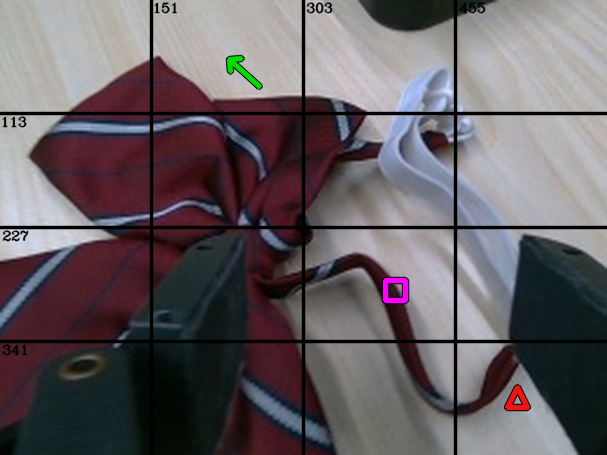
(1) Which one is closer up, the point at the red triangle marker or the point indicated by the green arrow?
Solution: Going with the point at the red triangle marker.
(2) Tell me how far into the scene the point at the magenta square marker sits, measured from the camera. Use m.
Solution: Estimated at 0.152 meters.
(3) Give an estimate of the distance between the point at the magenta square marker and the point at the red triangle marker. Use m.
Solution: Straight line: 0.046 meters.
